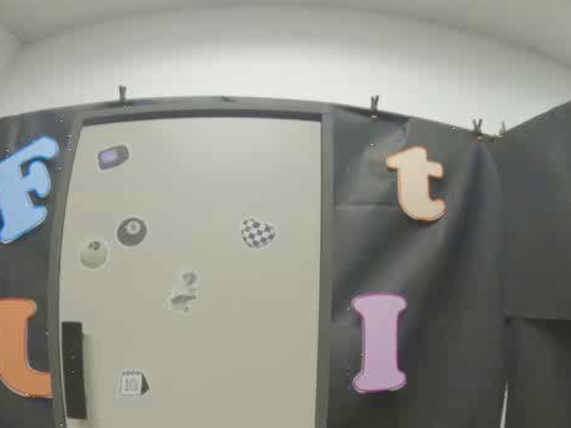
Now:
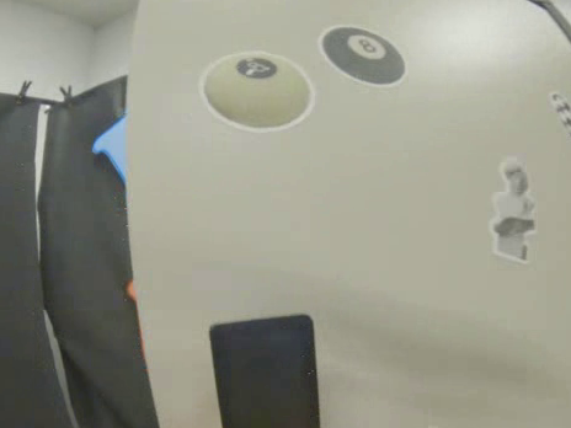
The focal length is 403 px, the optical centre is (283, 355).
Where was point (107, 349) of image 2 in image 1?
out of view
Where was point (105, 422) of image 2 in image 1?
out of view
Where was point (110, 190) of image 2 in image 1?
out of view
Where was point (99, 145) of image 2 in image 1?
out of view
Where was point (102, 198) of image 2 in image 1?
out of view
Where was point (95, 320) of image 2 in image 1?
out of view
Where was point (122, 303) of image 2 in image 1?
out of view
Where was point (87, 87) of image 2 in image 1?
out of view
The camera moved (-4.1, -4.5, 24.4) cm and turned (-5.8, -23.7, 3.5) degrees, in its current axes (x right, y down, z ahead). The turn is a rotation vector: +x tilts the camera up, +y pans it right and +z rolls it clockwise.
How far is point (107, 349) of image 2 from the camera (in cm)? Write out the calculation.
Match in image 1: out of view, so can't triangulate
Depth by eye ≈ 94.8 cm
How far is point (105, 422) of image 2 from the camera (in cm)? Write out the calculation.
Match in image 1: out of view, so can't triangulate
Depth by eye ≈ 98.3 cm
